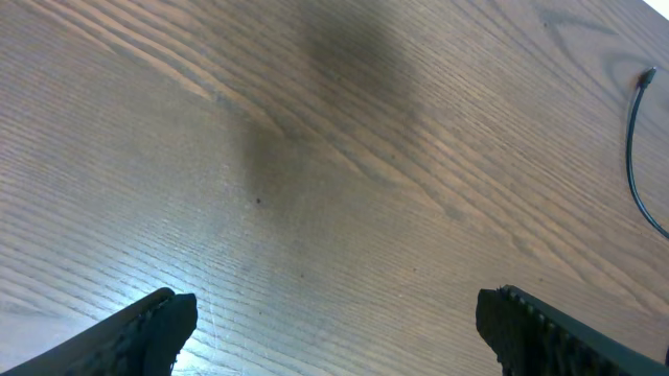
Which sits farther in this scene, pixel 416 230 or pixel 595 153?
pixel 595 153

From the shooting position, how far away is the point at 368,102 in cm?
29.9

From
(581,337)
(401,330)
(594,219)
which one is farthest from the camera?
(594,219)

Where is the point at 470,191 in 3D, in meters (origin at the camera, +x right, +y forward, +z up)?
(0.127, 0.322, -0.003)

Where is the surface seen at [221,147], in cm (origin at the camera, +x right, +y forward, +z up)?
(-9.0, 26.2, 3.1)

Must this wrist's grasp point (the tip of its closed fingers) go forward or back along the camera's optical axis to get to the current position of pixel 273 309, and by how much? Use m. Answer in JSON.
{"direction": "forward", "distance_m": 0.170}

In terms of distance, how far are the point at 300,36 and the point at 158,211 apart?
181mm

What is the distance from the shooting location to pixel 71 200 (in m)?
0.232

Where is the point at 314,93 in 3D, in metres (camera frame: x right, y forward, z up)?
(-0.019, 0.286, 0.080)

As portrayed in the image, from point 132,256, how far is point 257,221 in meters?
0.091

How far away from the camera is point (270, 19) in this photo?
27.9 centimetres

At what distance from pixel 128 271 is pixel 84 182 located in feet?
0.227

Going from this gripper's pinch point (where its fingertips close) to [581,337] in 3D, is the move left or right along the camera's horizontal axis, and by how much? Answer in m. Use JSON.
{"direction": "right", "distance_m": 0.050}

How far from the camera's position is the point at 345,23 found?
0.298 m

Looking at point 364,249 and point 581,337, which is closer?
point 581,337

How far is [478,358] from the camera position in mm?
313

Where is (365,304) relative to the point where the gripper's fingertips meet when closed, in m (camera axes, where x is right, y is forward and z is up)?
(0.025, 0.191, -0.064)

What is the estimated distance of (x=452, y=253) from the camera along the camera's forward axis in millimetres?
312

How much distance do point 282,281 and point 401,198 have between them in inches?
4.87

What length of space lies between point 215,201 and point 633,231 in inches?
17.51

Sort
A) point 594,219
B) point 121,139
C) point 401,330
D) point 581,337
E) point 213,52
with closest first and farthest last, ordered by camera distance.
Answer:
point 581,337 < point 121,139 < point 213,52 < point 401,330 < point 594,219

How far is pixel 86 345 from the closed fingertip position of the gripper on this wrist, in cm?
5.6

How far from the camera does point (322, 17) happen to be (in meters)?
0.292

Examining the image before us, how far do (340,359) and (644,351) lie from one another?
1.147ft

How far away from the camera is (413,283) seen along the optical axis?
0.982 ft

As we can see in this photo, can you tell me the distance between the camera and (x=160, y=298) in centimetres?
8.5

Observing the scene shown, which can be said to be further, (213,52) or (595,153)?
(595,153)
